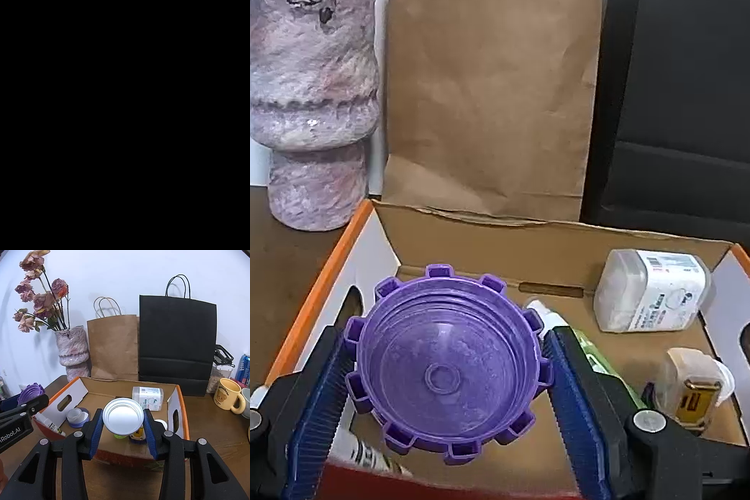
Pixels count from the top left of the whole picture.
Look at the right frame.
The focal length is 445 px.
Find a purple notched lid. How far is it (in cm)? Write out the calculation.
Pixel: (446, 364)
Endpoints: (356, 343), (547, 388)
Span in pixels = √((547 − 356)² + (388 − 343)²) = 196 px
Physical span ≈ 4.7 cm
Depth = focal length × physical span / span in pixels = 445 × 4.7 / 196 = 10.7 cm
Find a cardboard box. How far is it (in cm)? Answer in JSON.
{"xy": [730, 260], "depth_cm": 32.8}
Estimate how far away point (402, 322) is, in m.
0.111
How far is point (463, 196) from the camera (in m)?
0.437
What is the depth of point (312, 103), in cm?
35.0
